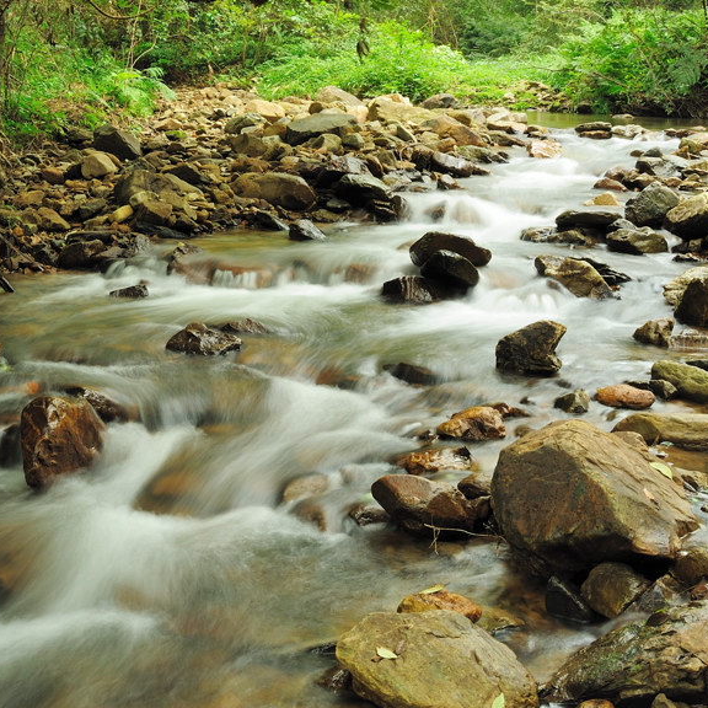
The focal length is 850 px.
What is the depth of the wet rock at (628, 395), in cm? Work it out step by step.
Endpoints: (594, 393), (656, 399)
Real size ≈ 40.0 cm
Size in the image = sqrt((656 - 594)^2 + (399 - 393)^2) = 62 px
Depth = focal length * real size / size in the image = 850 * 40.0 / 62 = 548.4 cm
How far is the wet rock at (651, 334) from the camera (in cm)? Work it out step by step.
Endpoints: (633, 333), (672, 332)
Real size ≈ 32.4 cm
Size in the image = sqrt((672 - 633)^2 + (333 - 332)^2) = 39 px
Depth = focal length * real size / size in the image = 850 * 32.4 / 39 = 706.2 cm
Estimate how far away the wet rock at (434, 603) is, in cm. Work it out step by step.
Endpoints: (399, 602), (482, 612)
Real size ≈ 34.0 cm
Size in the image = sqrt((482 - 399)^2 + (612 - 602)^2) = 84 px
Depth = focal length * real size / size in the image = 850 * 34.0 / 84 = 344.0 cm
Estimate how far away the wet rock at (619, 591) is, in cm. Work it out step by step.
Endpoints: (590, 608), (631, 568)
Real size ≈ 22.8 cm
Size in the image = sqrt((631 - 590)^2 + (608 - 568)^2) = 57 px
Depth = focal length * real size / size in the image = 850 * 22.8 / 57 = 340.0 cm
